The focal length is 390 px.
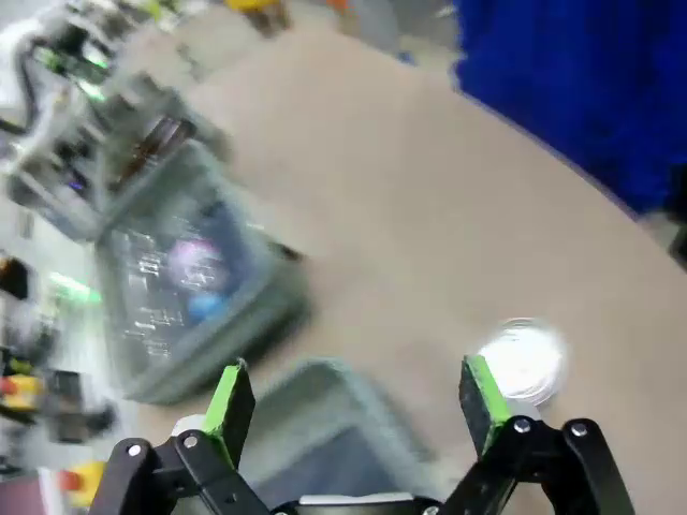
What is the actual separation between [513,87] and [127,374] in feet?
1.996

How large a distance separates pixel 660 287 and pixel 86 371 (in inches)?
37.06

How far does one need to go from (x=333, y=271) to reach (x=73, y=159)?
6.688 feet

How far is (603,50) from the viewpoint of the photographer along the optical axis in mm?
343

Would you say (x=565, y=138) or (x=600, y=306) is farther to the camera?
(x=565, y=138)

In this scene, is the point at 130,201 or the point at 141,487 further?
the point at 130,201

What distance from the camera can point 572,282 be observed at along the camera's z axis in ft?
1.105

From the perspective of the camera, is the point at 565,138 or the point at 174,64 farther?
the point at 174,64

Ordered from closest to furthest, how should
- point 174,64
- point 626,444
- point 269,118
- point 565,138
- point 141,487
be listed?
1. point 141,487
2. point 626,444
3. point 565,138
4. point 269,118
5. point 174,64

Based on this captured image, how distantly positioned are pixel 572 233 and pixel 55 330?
101.8 cm

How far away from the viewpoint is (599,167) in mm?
461

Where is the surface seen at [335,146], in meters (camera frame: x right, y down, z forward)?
(-0.014, -0.172, 0.548)

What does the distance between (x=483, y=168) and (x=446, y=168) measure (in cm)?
4.7

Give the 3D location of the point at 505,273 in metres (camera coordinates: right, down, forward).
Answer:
(0.159, 0.008, 0.367)

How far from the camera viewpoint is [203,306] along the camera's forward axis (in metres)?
0.423

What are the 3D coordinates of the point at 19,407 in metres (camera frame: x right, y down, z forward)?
(-0.732, 0.319, 0.617)

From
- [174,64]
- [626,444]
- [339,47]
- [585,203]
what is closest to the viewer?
[626,444]

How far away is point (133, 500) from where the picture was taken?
0.077 meters

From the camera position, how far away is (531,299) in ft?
1.127

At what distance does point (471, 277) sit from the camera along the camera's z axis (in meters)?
0.377

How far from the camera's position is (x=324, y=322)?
0.405 metres

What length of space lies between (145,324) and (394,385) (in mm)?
316

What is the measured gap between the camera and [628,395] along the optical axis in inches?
10.48
